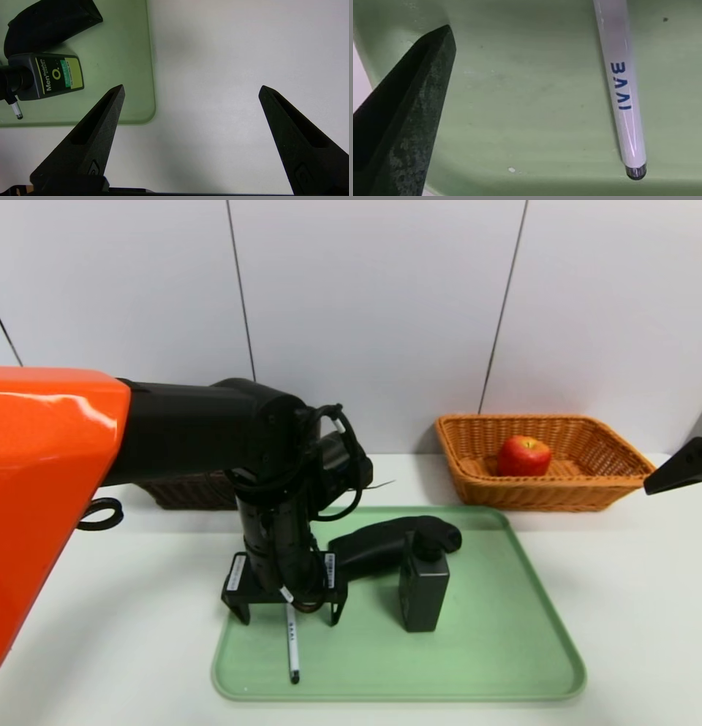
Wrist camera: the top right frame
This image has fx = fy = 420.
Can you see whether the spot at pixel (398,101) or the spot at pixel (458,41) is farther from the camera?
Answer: The spot at pixel (458,41).
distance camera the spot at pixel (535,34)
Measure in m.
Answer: 0.129 m.
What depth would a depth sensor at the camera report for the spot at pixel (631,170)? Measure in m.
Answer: 0.158 m.
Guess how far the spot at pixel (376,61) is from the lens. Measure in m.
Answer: 0.135 m.
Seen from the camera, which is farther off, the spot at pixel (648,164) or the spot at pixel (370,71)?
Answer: The spot at pixel (648,164).
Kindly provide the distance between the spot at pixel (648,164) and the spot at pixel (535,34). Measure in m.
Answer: 0.075 m.
